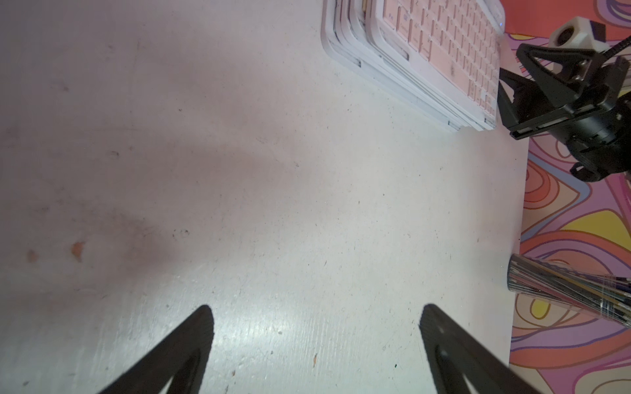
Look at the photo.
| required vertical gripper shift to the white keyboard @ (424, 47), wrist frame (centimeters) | 10.8 up |
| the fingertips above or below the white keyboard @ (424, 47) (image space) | below |
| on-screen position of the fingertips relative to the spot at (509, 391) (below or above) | above |
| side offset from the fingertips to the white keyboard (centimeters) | 9.3 right |
